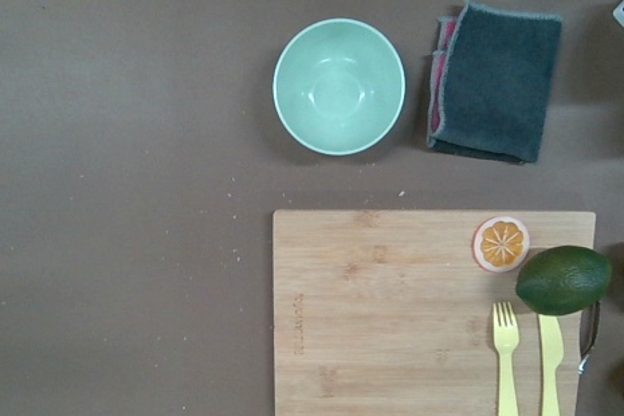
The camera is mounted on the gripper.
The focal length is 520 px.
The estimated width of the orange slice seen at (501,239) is 57 millimeters.
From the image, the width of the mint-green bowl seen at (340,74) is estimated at 121 millimeters.
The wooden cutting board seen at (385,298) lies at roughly 544 millimeters from the camera.
